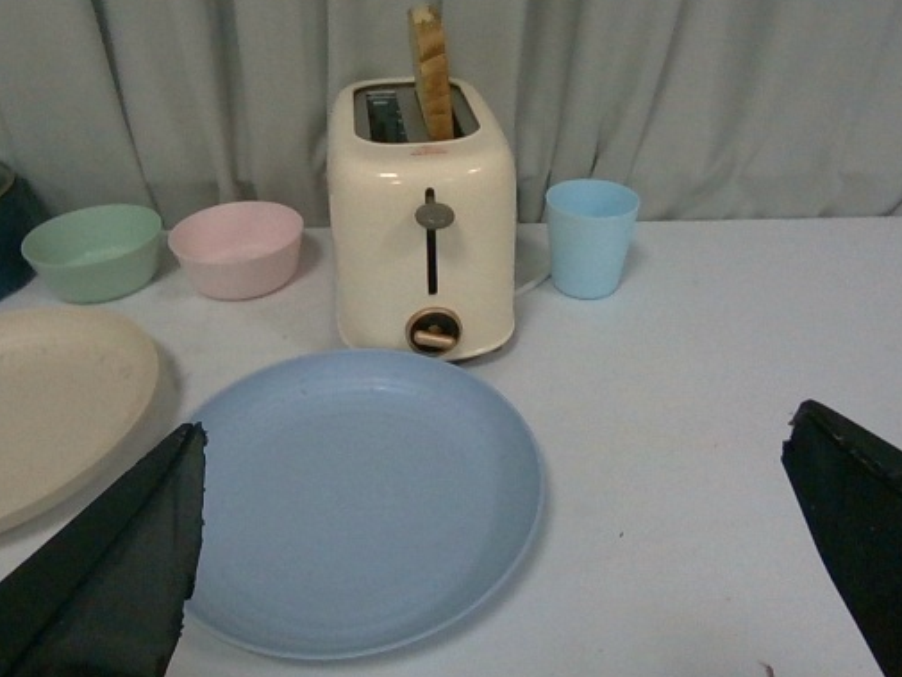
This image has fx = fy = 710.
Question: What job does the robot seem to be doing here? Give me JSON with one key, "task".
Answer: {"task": "apparently moving a slice of bread between the toaster and a plate"}

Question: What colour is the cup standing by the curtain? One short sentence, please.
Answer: The cup is light blue.

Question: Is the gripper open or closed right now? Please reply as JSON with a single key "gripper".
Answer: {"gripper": "open"}

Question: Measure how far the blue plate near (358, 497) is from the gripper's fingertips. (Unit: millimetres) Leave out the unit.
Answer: 342

